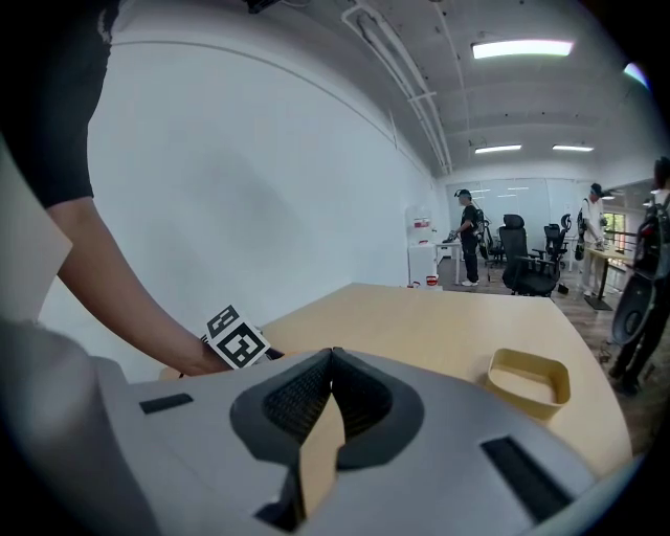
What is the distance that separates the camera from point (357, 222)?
3.297 ft

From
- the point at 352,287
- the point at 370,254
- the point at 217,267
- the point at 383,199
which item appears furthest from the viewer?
the point at 383,199

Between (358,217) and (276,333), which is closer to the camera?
(276,333)

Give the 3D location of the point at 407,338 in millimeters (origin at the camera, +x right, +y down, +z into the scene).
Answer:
(199, 188, 391)

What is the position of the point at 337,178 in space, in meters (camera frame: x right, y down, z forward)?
(0.014, -0.537, 0.849)

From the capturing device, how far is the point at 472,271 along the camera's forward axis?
84.84 inches

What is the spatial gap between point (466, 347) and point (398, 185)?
172.1 cm

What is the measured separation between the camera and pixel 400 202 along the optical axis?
5.209 feet

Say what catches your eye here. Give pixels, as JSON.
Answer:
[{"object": "dish", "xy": [529, 380]}]

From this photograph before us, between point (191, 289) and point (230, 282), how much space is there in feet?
0.429

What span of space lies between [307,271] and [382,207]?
0.940 meters

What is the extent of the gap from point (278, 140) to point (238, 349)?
79.0 centimetres

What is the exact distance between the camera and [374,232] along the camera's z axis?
1.163 m

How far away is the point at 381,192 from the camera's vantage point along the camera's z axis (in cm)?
125.1

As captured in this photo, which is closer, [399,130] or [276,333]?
[276,333]

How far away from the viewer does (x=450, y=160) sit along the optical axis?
2744mm

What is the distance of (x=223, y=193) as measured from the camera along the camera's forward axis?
1.439ft

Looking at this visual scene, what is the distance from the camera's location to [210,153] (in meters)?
0.382
